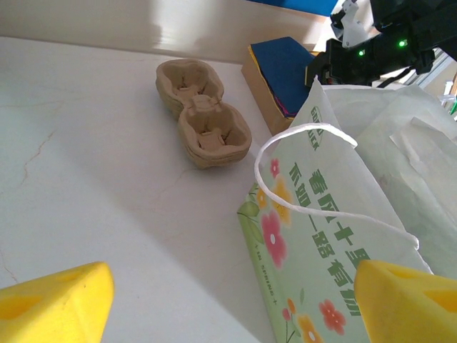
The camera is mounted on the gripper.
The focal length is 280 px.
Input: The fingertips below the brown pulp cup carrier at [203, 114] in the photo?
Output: Yes.
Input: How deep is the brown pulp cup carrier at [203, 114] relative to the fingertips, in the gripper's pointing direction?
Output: Around 37.7 centimeters forward.
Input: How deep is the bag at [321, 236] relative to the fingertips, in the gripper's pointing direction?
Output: Around 11.9 centimeters forward.
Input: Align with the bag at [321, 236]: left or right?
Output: Should be right.
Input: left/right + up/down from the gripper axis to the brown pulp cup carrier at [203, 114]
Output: The alignment correction needed for the brown pulp cup carrier at [203, 114] in the end effector's frame is 4.5 centimeters left and 4.2 centimeters down.
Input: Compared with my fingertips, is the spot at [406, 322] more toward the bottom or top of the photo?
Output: The spot at [406, 322] is nearer the bottom of the photo than the fingertips.
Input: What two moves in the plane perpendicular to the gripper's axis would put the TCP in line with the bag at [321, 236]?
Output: The sideways and vertical offset from the gripper's axis to the bag at [321, 236] is 7.5 centimeters right and 7.8 centimeters down.
